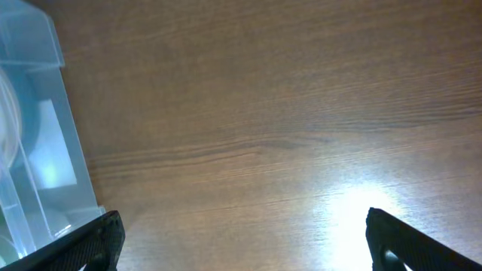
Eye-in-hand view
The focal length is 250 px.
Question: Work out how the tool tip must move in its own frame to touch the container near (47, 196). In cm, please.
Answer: left by 28.6 cm / down by 16.2 cm / forward by 21.6 cm

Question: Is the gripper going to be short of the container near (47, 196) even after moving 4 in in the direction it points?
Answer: yes

